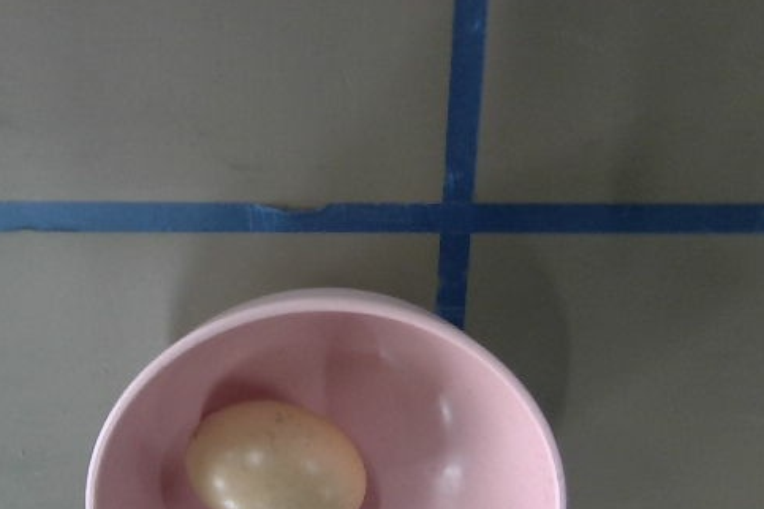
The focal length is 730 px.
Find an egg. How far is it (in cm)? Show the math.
Location: (271, 467)
Edges: (193, 435), (358, 508)
Size in pixels = sqrt((358 - 193)^2 + (508 - 435)^2) = 180 px
Actual size ≈ 5.6 cm
Depth = focal length * actual size / size in pixels = 730 * 5.6 / 180 = 22.7 cm
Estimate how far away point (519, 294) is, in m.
0.239
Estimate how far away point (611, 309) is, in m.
0.241
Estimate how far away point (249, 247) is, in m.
0.233
